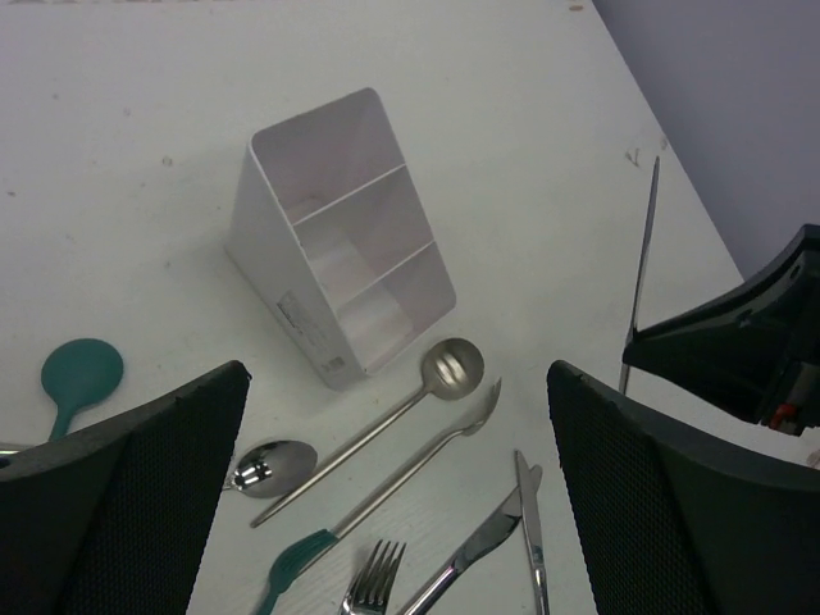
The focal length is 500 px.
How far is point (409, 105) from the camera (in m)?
0.495
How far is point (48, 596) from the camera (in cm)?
7.1
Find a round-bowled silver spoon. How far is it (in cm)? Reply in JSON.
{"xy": [442, 374], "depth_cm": 40.4}
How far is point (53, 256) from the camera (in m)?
0.319
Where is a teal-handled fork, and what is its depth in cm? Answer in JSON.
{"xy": [385, 493], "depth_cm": 36.7}
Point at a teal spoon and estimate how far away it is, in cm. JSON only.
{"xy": [80, 374], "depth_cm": 29.9}
